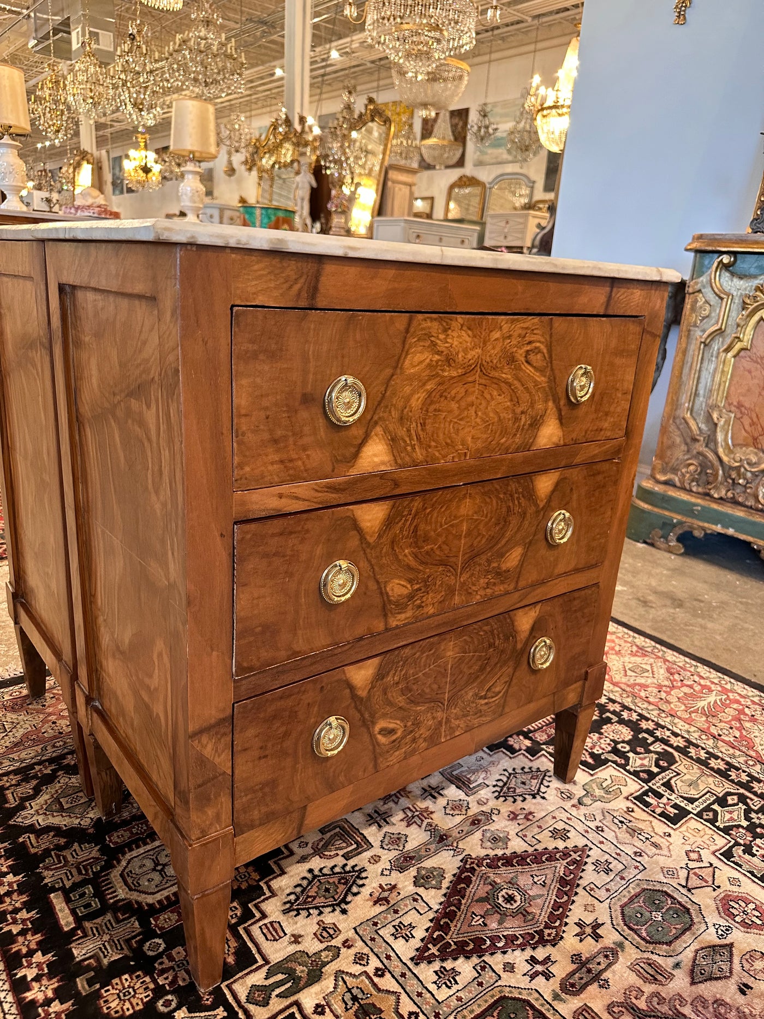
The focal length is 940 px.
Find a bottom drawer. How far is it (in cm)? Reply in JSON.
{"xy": [398, 703], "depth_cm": 134.7}
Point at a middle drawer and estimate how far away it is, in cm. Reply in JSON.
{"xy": [409, 559], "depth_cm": 129.2}
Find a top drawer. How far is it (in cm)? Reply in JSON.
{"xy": [417, 390], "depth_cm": 122.7}
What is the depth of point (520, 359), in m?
1.323
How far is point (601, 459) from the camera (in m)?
1.501
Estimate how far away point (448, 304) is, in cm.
121.7
